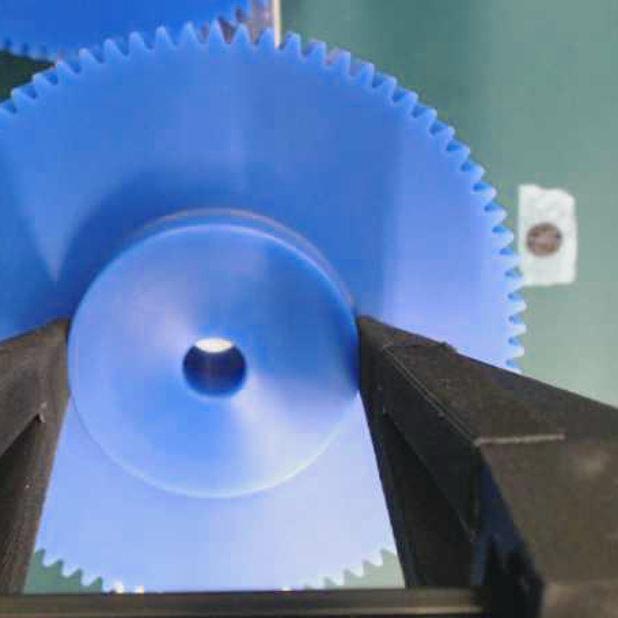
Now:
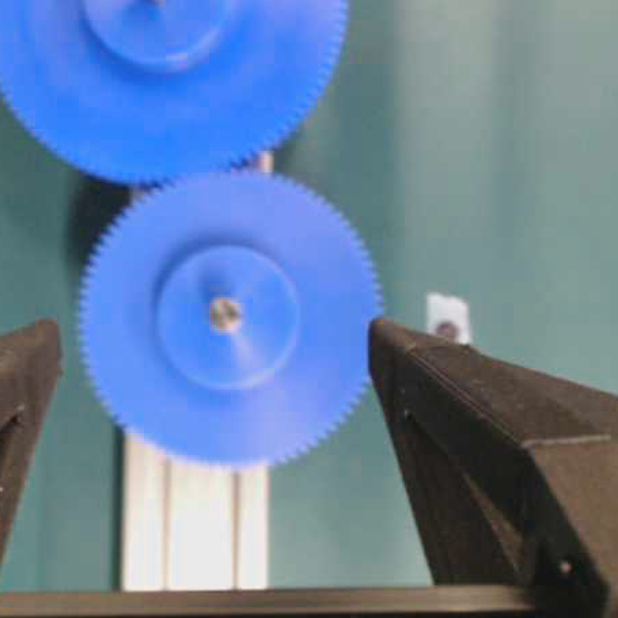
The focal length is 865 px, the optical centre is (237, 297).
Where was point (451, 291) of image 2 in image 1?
[550, 182]
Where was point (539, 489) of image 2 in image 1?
on the gripper
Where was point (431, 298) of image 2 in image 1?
[524, 191]
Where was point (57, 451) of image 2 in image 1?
hidden
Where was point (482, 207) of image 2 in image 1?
[605, 48]
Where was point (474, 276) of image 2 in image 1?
[587, 156]
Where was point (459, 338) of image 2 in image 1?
[562, 248]
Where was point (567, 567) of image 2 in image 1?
on the gripper
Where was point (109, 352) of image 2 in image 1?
hidden
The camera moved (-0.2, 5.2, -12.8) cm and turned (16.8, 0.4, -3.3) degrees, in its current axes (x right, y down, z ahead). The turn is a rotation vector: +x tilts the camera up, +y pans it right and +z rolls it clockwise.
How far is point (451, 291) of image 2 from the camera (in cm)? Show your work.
Same point in image 1: (550, 182)
Lens distortion: small
Corrected for the turn = (550, 182) rotated by (-16.8, -0.4, 3.3) degrees = (544, 456)
Disparity in y = 456 - 291 = 165 px
Pixels from centre = 456 - 297 = 159 px
Depth = (focal length × move down - pixels from centre × move ahead) / disparity = (865 × 5.2 - 159 × (-12.8)) / 165 = (4498 - (-2035.2)) / 165 = 6533.2 / 165 = 39.6 cm
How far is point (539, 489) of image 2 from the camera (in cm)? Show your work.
Same point in image 1: it moves with the camera, so can't triangulate
Depth by eye ≈ 9.6 cm
